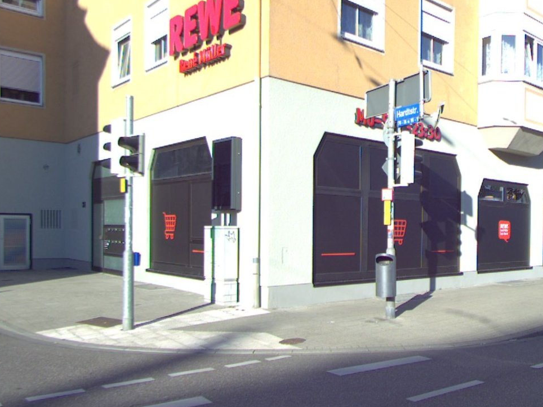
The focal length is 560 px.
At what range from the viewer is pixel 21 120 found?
19486mm

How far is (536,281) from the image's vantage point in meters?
14.2

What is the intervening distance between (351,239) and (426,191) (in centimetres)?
267

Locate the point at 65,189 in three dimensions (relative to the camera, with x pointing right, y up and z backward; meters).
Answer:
(-6.76, 0.41, -20.15)

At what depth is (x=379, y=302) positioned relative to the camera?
35.4ft

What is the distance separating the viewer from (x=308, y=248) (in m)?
10.8

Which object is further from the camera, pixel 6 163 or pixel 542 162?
pixel 6 163

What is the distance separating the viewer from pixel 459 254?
1364cm

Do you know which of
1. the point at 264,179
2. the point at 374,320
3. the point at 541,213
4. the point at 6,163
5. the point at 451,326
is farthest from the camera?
the point at 6,163

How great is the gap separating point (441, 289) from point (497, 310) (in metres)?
3.04

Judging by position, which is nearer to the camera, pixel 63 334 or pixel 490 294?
pixel 63 334

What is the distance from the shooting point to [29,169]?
1958 cm

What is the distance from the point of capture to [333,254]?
11228mm

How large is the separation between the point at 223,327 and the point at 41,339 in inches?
99.8

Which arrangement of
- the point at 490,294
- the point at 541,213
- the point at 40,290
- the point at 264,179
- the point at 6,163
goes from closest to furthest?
the point at 264,179 → the point at 490,294 → the point at 40,290 → the point at 541,213 → the point at 6,163

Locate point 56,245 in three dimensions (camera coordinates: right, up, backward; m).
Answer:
(-7.02, -1.39, -19.94)

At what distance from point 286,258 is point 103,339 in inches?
138

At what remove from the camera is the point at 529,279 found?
14514 millimetres

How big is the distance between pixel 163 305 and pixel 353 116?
5159 millimetres

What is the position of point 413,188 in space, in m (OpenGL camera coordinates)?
(3.31, 0.34, -12.71)

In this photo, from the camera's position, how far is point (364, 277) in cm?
1154

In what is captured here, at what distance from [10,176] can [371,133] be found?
12.7 meters

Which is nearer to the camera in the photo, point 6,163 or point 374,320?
point 374,320
